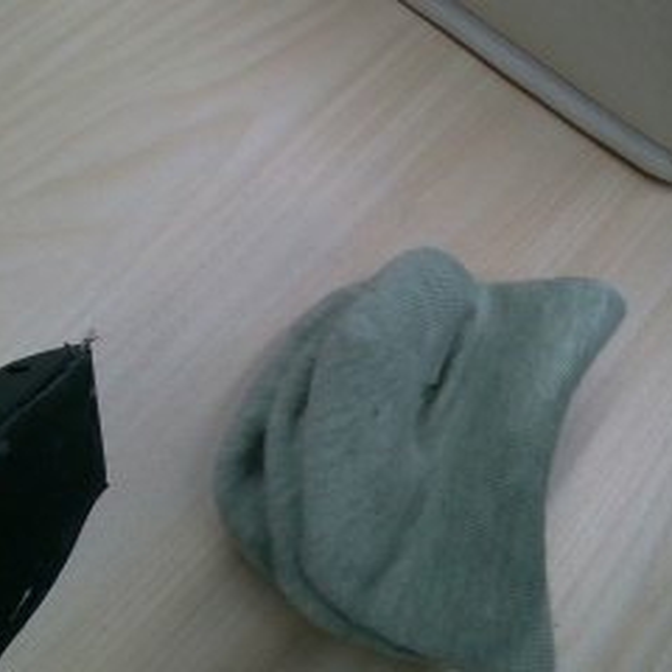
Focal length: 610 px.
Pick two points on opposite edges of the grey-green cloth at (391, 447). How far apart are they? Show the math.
Actual size ≈ 6.5 cm
Edge pixels: (238, 417), (546, 478)
Apparent size = √((546 − 238)² + (478 − 417)²) = 314 px
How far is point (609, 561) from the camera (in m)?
0.150
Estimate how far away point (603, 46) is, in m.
0.181
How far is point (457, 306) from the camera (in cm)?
12.5
